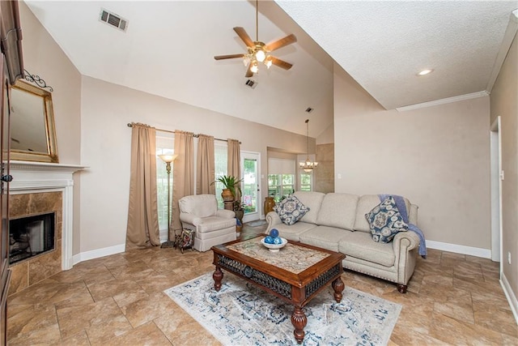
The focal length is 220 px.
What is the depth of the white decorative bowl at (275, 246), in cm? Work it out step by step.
Opposite edges: (260, 241), (287, 242)
Physical size ≈ 28.6 cm
Size in pixels = sqrt((287 - 260)^2 + (242 - 241)^2) = 27 px
Depth = focal length * physical size / size in pixels = 220 * 28.6 / 27 = 233.0 cm
